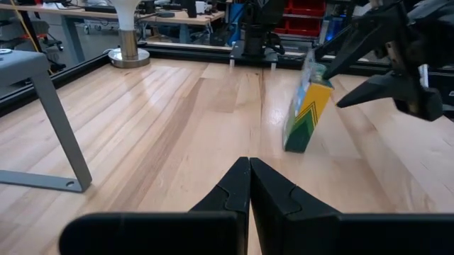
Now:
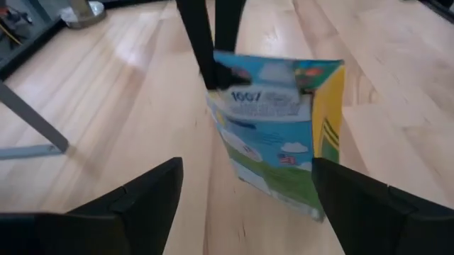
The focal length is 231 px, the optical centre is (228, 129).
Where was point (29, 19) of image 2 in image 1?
[61, 47]
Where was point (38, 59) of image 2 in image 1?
[75, 86]
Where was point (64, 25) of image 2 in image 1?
[109, 62]
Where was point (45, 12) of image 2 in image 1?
[79, 45]
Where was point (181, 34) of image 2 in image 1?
[222, 96]
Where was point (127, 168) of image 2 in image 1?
hidden
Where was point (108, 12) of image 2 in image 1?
[151, 60]
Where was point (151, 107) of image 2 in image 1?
[188, 162]
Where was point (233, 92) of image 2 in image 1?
moved
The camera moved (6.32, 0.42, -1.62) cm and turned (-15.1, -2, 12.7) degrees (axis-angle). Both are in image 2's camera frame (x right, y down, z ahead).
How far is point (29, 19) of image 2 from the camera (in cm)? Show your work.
Match in image 1: (61, 47)
Lens distortion: small
With the camera's turn undone = (61, 47) rotated by (15.1, 2, -12.7) degrees = (33, 18)
Parallax in x = 33 - 29 = 4 px, too small to triangulate
Depth by eye ≈ 282.5 cm
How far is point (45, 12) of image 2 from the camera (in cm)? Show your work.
Match in image 1: (79, 45)
Lens distortion: small
With the camera's turn undone = (79, 45) rotated by (15.1, 2, -12.7) degrees = (50, 11)
Parallax in x = 50 - 45 = 5 px, too small to triangulate
Depth by eye ≈ 220.7 cm
